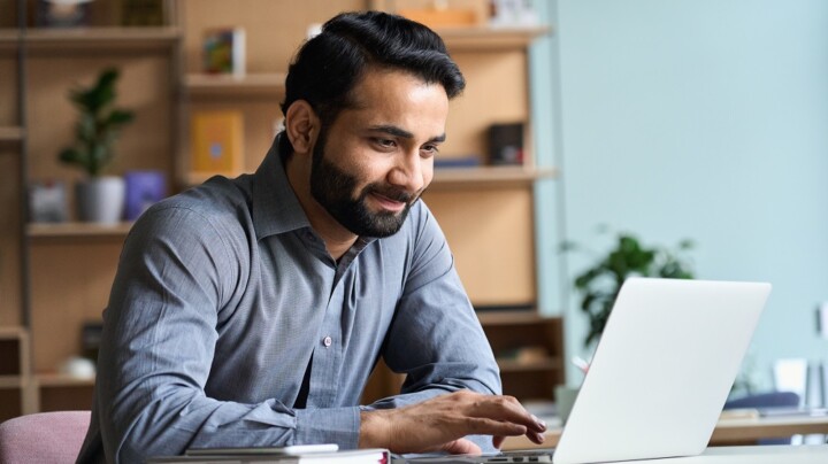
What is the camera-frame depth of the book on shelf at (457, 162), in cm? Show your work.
Edge pixels: (434, 163), (481, 161)
Real size across the view ≈ 19.9 cm
Size in the image = √((481 - 434)² + (163 - 161)²) = 47 px
Focal length ≈ 1200 px
Depth = focal length · real size / size in the image = 1200 · 19.9 / 47 = 508.1 cm
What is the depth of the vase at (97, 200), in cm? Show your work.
Edge pixels: (76, 198), (125, 198)
Real size across the view ≈ 19.7 cm
Size in the image = 125 - 76 = 49 px
Depth = focal length · real size / size in the image = 1200 · 19.7 / 49 = 482.4 cm
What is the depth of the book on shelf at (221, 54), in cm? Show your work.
Edge pixels: (224, 27), (224, 73)
Real size across the view ≈ 19.3 cm
Size in the image = 73 - 27 = 46 px
Depth = focal length · real size / size in the image = 1200 · 19.3 / 46 = 503.5 cm
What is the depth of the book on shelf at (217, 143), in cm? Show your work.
Edge pixels: (216, 110), (216, 174)
Real size across the view ≈ 26.3 cm
Size in the image = 174 - 110 = 64 px
Depth = focal length · real size / size in the image = 1200 · 26.3 / 64 = 493.1 cm
